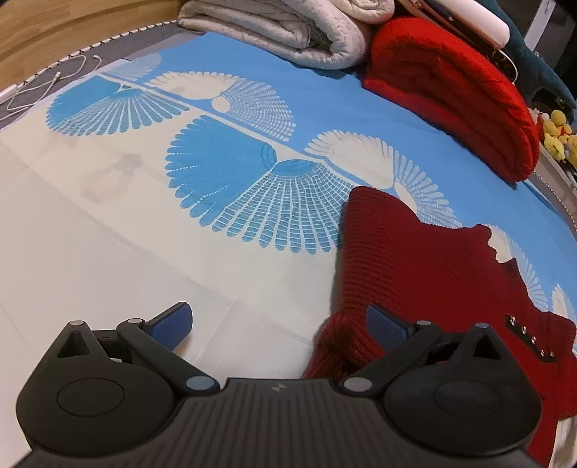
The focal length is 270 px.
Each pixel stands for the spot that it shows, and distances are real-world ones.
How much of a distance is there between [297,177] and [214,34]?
58.2 centimetres

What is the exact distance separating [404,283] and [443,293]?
2.27 inches

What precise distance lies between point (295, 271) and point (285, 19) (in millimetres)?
631

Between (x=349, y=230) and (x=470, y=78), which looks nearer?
(x=349, y=230)

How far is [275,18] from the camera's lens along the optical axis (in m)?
0.503

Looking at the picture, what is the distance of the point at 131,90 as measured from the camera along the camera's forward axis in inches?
13.60

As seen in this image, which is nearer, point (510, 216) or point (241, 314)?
point (241, 314)

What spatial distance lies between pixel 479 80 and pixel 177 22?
857mm

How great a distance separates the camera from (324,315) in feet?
0.741

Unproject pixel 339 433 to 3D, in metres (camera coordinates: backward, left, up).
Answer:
(-0.044, -0.012, -0.039)

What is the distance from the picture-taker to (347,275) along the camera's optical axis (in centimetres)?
22.0

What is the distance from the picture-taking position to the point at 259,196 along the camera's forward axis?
28.1 centimetres

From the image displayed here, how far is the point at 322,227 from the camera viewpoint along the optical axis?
0.921ft

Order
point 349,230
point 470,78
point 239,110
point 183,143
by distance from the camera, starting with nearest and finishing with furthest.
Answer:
1. point 349,230
2. point 183,143
3. point 239,110
4. point 470,78

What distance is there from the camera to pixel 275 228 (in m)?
0.263

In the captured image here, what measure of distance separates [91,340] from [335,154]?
36.1 cm

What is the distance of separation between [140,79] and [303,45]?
0.384m

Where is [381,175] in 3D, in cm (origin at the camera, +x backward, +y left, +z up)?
(-36.8, -14.8, 9.7)

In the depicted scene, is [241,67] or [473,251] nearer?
[473,251]

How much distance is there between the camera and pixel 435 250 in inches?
10.14

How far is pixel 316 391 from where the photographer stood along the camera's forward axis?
0.192 ft

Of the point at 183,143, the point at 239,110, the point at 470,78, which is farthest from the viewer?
the point at 470,78

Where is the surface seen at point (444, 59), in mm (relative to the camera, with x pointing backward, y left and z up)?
(-427, -377, 421)
